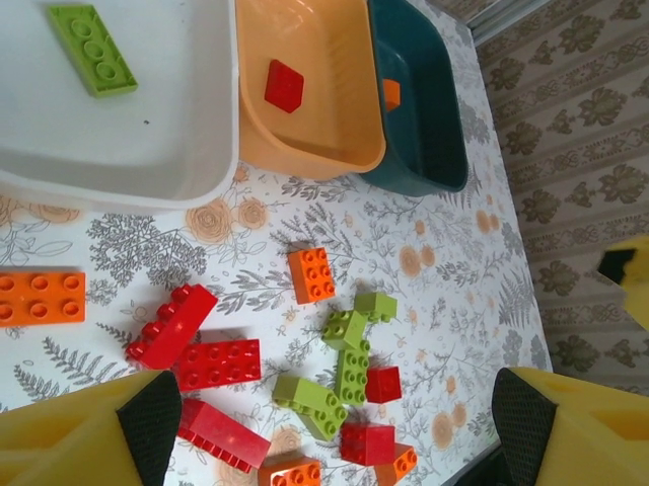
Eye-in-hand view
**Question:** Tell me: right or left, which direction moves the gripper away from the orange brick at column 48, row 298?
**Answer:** right

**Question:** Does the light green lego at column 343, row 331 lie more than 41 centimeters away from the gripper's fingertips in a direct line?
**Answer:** no

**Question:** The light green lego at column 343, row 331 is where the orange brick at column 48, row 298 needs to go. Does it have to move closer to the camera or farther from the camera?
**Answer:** farther

